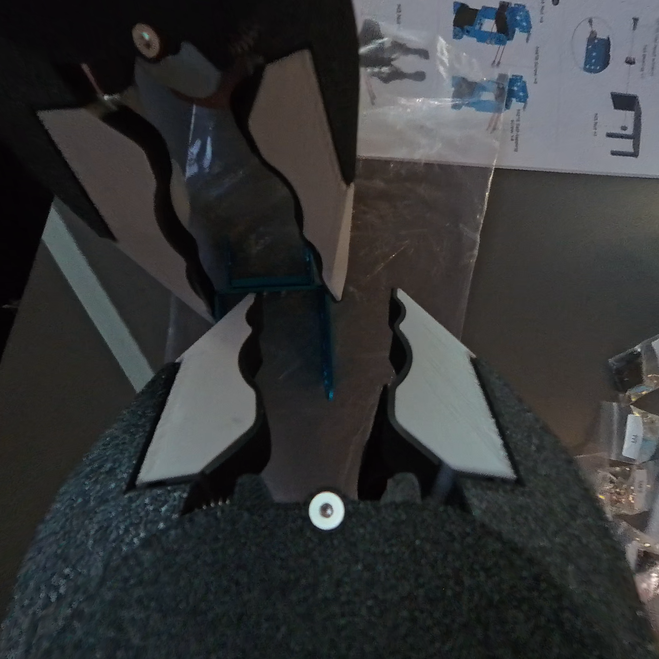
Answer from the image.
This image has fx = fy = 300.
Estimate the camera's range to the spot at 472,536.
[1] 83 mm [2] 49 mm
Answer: [2]
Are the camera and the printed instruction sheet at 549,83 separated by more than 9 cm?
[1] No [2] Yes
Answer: [2]
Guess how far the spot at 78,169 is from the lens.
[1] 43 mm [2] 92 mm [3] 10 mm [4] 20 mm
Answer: [2]
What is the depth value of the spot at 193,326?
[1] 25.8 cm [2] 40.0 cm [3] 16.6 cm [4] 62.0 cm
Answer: [3]
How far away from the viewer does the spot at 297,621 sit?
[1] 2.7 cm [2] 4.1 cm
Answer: [2]
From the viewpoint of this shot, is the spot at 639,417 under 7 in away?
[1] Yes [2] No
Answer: [2]
